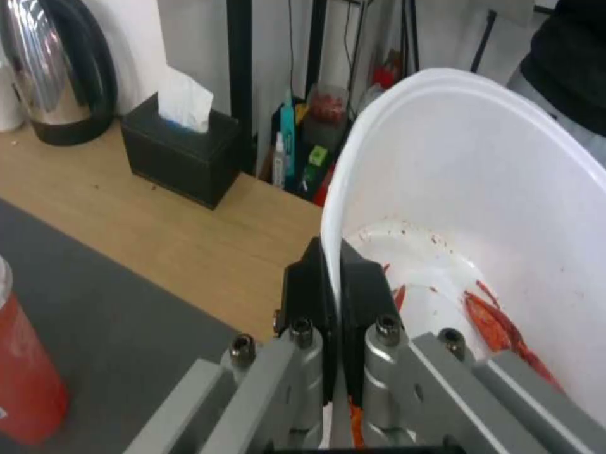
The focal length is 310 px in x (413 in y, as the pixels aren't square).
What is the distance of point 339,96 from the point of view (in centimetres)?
113.7

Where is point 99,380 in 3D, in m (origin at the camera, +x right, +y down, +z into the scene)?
(-0.275, 0.157, 0.413)

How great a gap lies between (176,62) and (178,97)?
10.4 cm

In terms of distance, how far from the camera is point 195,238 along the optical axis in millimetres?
573

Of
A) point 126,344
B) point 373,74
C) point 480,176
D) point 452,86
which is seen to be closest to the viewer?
point 452,86

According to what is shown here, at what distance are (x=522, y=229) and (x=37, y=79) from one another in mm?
810

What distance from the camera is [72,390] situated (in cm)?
40.3

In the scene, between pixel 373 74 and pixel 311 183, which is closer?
pixel 311 183

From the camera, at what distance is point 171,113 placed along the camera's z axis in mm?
610

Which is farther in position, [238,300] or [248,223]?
[248,223]

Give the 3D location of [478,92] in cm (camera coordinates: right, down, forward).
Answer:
(10.2, -5.9, 17.6)

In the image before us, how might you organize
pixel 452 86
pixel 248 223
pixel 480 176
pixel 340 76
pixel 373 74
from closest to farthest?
pixel 452 86 < pixel 480 176 < pixel 248 223 < pixel 340 76 < pixel 373 74

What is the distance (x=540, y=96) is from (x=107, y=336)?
3.081ft

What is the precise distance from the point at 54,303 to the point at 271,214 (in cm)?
37.3

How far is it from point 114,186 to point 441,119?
0.644 metres

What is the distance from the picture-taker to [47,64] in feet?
1.952

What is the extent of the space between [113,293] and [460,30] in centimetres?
263.2

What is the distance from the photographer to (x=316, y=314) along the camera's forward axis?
0.096m

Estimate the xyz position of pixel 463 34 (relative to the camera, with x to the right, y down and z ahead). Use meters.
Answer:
(1.213, -1.092, 2.298)

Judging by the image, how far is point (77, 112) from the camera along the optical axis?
657 millimetres

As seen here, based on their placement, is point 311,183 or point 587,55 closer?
point 587,55

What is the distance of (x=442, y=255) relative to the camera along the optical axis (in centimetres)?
22.0

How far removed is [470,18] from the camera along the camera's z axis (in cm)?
222.2
